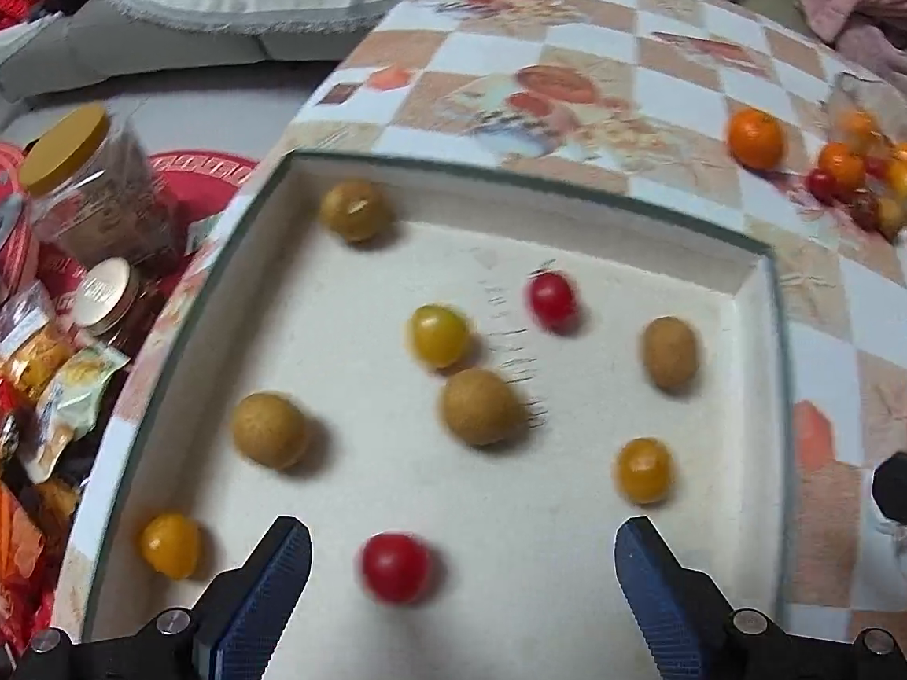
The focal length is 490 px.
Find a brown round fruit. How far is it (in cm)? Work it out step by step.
Location: (482, 412)
Edges: (458, 372), (499, 441)
Apparent size = sqrt((499 - 458)^2 + (441 - 372)^2) = 80 px
Physical size: about 2.5 cm
Depth = focal length * physical size / apparent size = 490 * 2.5 / 80 = 15.3 cm
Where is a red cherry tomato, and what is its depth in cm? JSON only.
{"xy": [395, 561], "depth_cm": 13.1}
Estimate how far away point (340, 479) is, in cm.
15.9
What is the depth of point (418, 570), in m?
0.134
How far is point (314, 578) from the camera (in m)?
0.146
